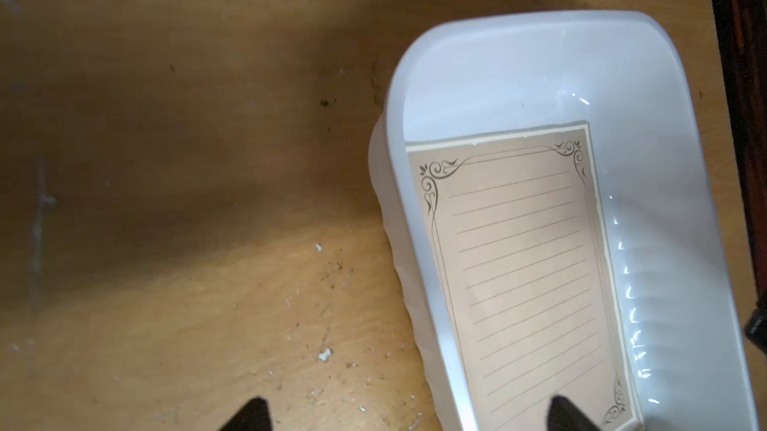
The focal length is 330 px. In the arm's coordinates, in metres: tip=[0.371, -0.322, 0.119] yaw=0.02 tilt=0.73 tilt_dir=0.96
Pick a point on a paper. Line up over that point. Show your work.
Paper: at (526, 264)
Going straight down, the gripper lands at: (317, 339)
Gap right in the picture ≈ 0.152 m
Gap up in the picture ≈ 0.037 m
Picture right, in the arm's axes = (cos(yaw), sin(yaw)) = (cos(0.02), sin(0.02)) = (1.000, 0.020)
Picture up, in the arm's axes = (-sin(yaw), cos(yaw)) = (-0.020, 1.000)
Move = gap right × picture right + gap up × picture up = 0.152 × (1.000, 0.020) + 0.037 × (-0.020, 1.000) = (0.151, 0.040) m
New position = tip + move = (0.371, -0.322) + (0.151, 0.040) = (0.522, -0.282) m
Length of the move = √(0.151² + 0.040²) = 0.156 m
Already lined up (within 0.02 m)? 0.156 ≥ 0.02, so no
